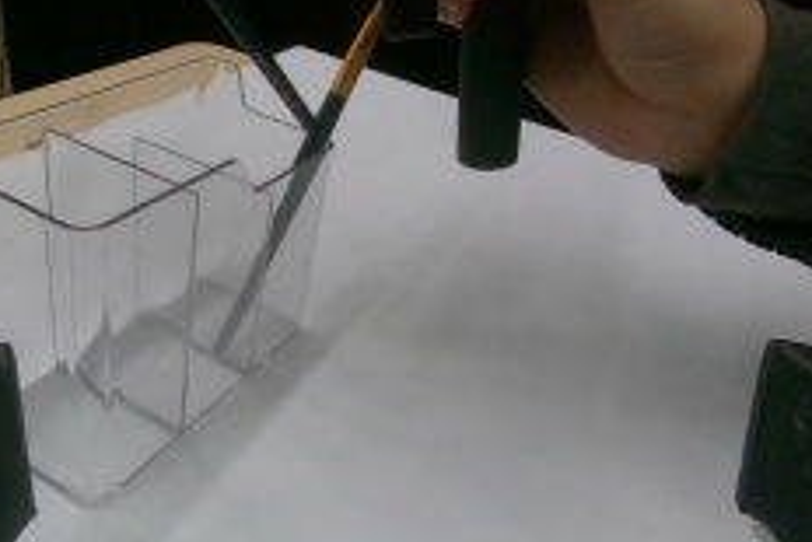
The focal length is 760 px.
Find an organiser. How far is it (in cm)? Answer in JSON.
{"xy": [110, 291], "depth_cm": 19.0}
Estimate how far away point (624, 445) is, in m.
0.292
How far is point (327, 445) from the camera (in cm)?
27.0
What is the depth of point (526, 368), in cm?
32.3
